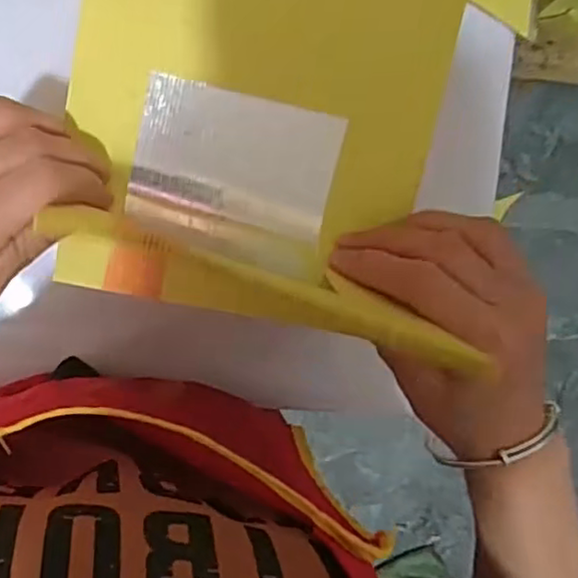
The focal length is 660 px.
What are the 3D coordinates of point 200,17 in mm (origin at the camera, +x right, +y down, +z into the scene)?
(-40, -116, 286)

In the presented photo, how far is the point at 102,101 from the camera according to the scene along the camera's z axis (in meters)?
0.285

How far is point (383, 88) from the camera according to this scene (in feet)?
1.012

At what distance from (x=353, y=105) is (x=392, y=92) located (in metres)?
0.017

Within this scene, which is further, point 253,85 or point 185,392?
point 185,392

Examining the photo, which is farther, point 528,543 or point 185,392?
point 185,392

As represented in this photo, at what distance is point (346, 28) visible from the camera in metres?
0.297

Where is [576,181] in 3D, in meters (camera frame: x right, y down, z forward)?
(0.578, -0.220, 1.533)

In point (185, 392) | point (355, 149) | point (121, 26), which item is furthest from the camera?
point (185, 392)

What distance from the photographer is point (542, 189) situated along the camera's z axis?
4.966ft

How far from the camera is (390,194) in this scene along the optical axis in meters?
0.326

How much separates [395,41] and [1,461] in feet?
0.778

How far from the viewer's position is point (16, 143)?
236 mm

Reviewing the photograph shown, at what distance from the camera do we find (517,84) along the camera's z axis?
138.5 cm

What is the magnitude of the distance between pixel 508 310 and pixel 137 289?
0.516ft

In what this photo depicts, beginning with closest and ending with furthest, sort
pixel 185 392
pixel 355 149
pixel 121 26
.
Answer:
pixel 121 26 < pixel 355 149 < pixel 185 392

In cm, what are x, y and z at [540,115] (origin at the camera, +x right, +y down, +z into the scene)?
(48.4, -34.3, 146.6)

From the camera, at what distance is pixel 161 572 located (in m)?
0.173

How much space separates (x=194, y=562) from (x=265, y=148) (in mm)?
190

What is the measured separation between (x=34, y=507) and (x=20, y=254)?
10.2 centimetres

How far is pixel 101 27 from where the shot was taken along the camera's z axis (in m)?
0.279

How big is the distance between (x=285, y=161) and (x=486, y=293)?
0.103m
